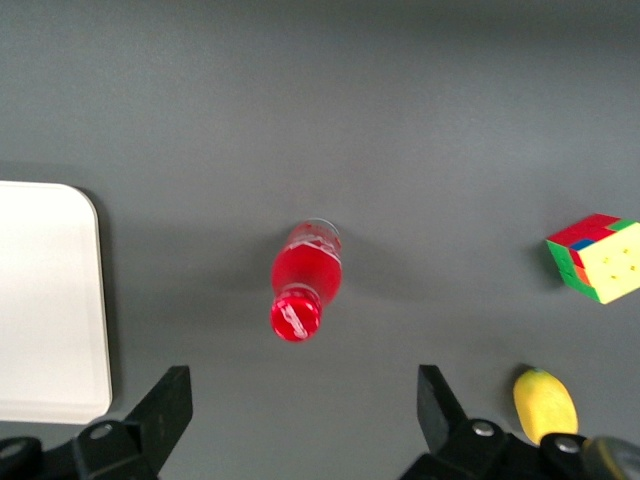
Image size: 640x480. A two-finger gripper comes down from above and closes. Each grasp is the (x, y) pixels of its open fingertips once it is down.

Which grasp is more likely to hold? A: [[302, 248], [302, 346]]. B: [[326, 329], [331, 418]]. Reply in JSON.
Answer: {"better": "A", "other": "misses"}

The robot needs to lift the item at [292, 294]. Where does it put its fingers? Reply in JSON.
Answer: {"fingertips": [[260, 282], [341, 296]]}

